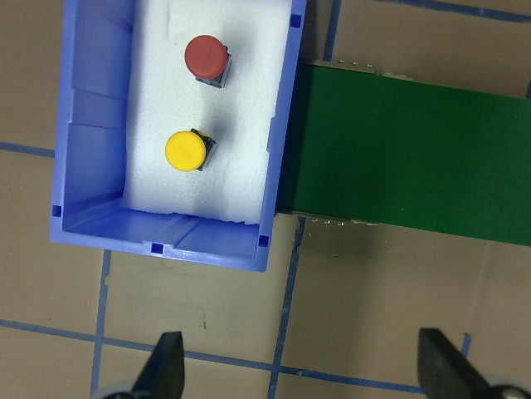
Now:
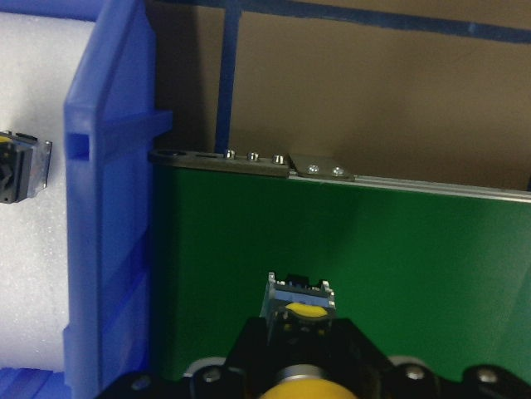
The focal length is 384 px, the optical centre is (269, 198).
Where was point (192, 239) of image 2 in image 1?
[317, 110]
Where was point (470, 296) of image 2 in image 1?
[483, 160]
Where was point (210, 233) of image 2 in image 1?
[328, 106]
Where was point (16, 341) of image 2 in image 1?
[183, 192]
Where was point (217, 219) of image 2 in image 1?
[333, 97]
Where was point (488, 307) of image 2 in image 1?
[494, 168]
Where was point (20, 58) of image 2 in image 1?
[221, 11]
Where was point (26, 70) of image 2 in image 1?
[223, 18]
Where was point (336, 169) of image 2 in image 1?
[402, 75]
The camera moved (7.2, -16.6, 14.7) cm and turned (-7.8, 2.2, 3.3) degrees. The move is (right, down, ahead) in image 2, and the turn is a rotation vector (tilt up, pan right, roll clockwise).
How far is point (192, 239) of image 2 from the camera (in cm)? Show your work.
In image 1: (317, 110)
Lens distortion: small
Without the rotation = (317, 110) rotated by (7.8, -2.2, -3.3) degrees = (297, 51)
Parallax in y = 51 - 239 = -188 px
Pixels from centre = 51 - 198 = -147 px
Depth = (focal length * move down - pixels from centre * move ahead) / parallax = (384 * (-16.6) - (-147) * 14.7) / (-188) = (-6374.4 - (-2160.9)) / (-188) = -4213.5 / (-188) = 22.4 cm
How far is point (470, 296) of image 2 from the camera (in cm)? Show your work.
In image 1: (483, 160)
Lens distortion: small
Without the rotation = (483, 160) rotated by (7.8, -2.2, -3.3) degrees = (465, 95)
Parallax in y = 95 - 296 = -201 px
Pixels from centre = 95 - 198 = -103 px
Depth = (focal length * move down - pixels from centre * move ahead) / parallax = (384 * (-16.6) - (-103) * 14.7) / (-201) = (-6374.4 - (-1514.1)) / (-201) = -4860.3 / (-201) = 24.2 cm
